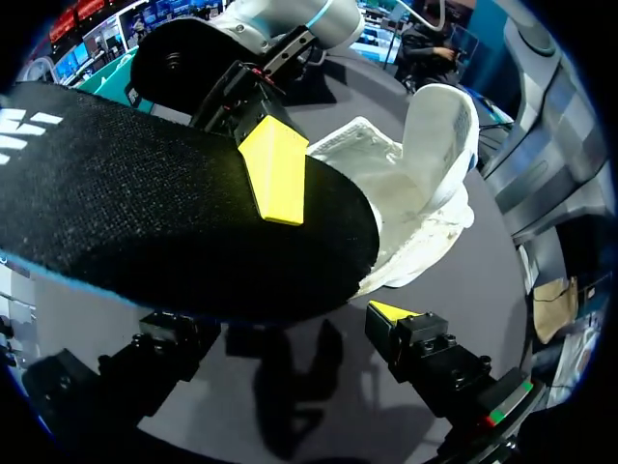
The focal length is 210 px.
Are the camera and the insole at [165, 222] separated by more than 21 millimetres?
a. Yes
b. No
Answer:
a
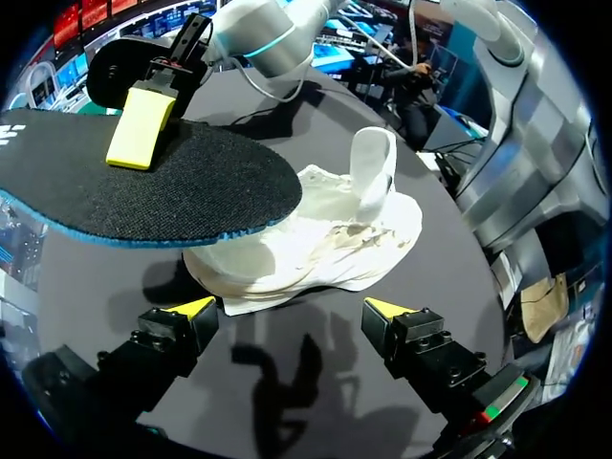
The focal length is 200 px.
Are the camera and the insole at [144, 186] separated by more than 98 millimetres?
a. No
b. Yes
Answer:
a
